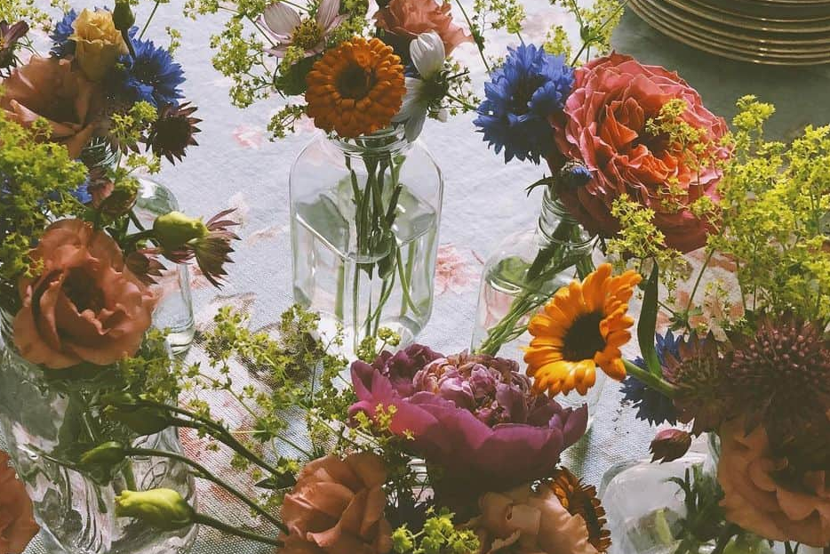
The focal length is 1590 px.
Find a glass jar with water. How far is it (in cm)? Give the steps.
Position in the image: (366, 234)
Opposite edges: (364, 136), (368, 335)
Apparent size = √((368 − 364)² + (335 − 136)²) = 199 px
Physical size ≈ 11.6 cm
Distance from the camera = focal length × physical size / apparent size = 1590 × 11.6 / 199 = 92.7 cm
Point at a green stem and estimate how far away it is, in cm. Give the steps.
Position in the image: (210, 478)
Opposite edges: (133, 448), (284, 525)
Apparent size = √((284 − 133)² + (525 − 448)²) = 169 px
Physical size ≈ 7.4 cm
Distance from the camera = focal length × physical size / apparent size = 1590 × 7.4 / 169 = 69.6 cm
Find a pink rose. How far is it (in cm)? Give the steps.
Position in the image: (637, 148)
Opposite edges: (585, 67), (700, 245)
Apparent size = √((700 − 585)² + (245 − 67)²) = 212 px
Physical size ≈ 10.3 cm
Distance from the camera = focal length × physical size / apparent size = 1590 × 10.3 / 212 = 77.3 cm
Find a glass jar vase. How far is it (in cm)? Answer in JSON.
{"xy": [75, 495], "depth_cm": 80.7}
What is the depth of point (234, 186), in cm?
107.1
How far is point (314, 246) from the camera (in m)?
0.942
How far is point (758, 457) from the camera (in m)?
0.662
